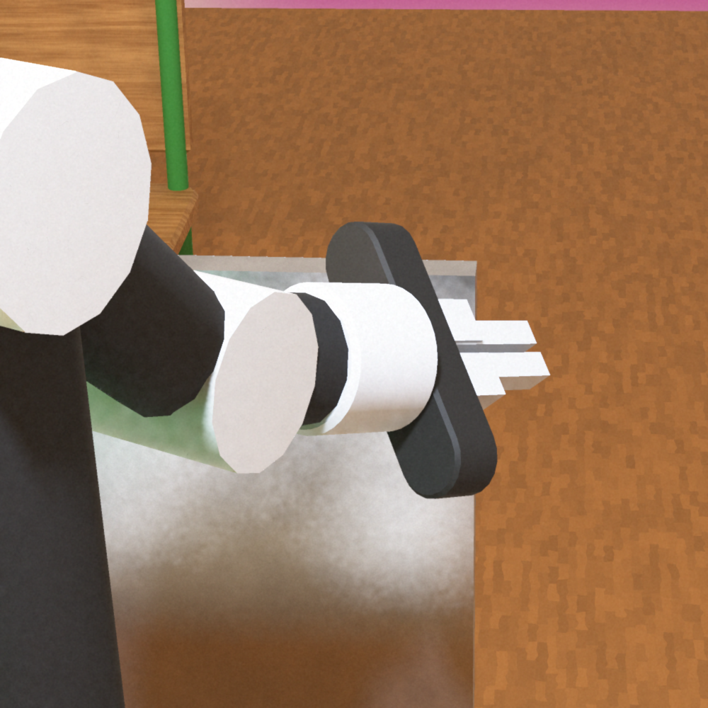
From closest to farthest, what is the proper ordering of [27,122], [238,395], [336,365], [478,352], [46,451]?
1. [27,122]
2. [46,451]
3. [238,395]
4. [336,365]
5. [478,352]

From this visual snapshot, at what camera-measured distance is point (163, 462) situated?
1.061 meters

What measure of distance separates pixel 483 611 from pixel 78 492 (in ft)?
6.090

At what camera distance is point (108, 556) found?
109.1 centimetres

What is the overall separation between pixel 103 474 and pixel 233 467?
280 mm

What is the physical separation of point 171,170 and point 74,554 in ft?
6.328

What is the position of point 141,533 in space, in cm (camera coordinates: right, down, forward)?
(-12.1, 10.2, 108.2)

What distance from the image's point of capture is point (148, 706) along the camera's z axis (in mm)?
1135

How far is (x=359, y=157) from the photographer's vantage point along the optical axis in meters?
3.995

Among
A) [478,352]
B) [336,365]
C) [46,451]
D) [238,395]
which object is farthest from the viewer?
[478,352]

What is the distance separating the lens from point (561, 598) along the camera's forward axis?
246.8cm

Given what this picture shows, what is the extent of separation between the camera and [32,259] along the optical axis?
0.562 metres

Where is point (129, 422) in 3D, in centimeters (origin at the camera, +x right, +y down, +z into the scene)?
(-9.5, 2.9, 81.2)

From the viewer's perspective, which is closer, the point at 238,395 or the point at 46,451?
the point at 46,451

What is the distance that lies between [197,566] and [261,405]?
29.7 cm

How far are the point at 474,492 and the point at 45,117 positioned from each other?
0.411 metres

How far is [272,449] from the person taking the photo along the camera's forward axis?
82.8cm

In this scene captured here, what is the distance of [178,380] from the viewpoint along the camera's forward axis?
75.7 cm

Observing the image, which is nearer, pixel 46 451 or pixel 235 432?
pixel 46 451

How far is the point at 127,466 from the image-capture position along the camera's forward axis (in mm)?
1064

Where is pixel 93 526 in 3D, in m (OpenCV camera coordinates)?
(-0.088, 0.058, 0.642)

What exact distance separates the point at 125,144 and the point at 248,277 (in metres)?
0.418
